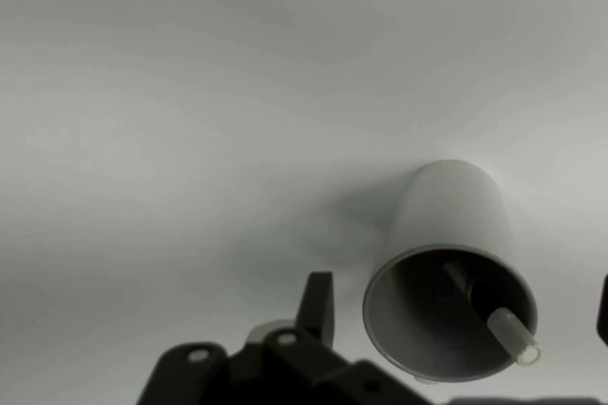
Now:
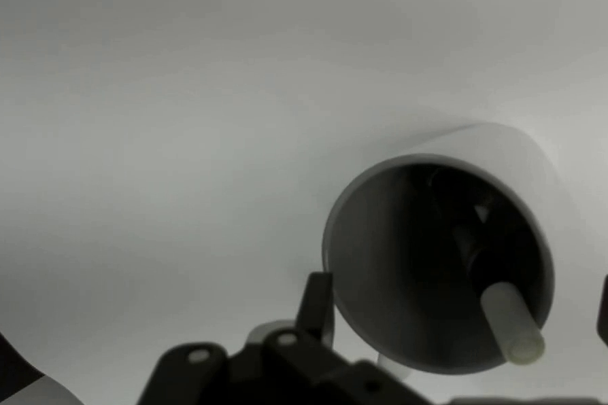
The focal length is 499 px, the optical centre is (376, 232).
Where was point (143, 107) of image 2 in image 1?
[133, 213]
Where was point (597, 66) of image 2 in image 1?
[516, 103]
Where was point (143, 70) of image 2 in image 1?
[124, 182]
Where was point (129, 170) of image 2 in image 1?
[133, 268]
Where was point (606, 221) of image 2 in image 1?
[551, 211]
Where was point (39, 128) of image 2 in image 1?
[30, 253]
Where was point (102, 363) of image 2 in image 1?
out of view
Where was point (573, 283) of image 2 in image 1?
[538, 261]
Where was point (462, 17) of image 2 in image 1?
[402, 87]
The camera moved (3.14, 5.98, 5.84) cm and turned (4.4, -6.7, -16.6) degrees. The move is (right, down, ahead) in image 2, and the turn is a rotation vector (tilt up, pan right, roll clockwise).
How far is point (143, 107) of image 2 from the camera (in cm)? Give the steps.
Same point in image 1: (133, 213)
Lens distortion: small
Corrected for the turn = (133, 213) rotated by (-4.4, 6.7, 16.6) degrees = (211, 194)
Parallax in y = 194 − 107 = 87 px
Pixels from centre = 194 − 232 = -38 px
Depth = (focal length × move down − pixels from centre × move ahead) / parallax = (499 × 5.98 − (-38) × 5.84) / 87 = (2984.02 − (-221.92)) / 87 = 3205.94 / 87 = 36.8 cm
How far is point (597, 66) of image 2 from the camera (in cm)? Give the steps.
Same point in image 1: (516, 103)
Lens distortion: small
Corrected for the turn = (516, 103) rotated by (-4.4, 6.7, 16.6) degrees = (605, 193)
Parallax in y = 193 − 66 = 127 px
Pixels from centre = 193 − 232 = -39 px
Depth = (focal length × move down − pixels from centre × move ahead) / parallax = (499 × 5.98 − (-39) × 5.84) / 127 = (2984.02 − (-227.76)) / 127 = 3211.78 / 127 = 25.3 cm
